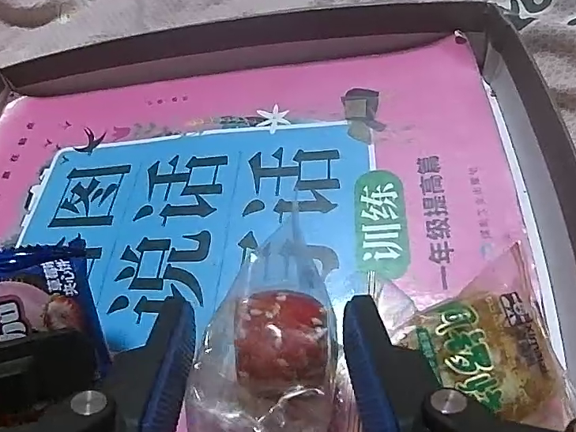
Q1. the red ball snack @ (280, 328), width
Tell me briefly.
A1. I'd estimate 2.2 cm.

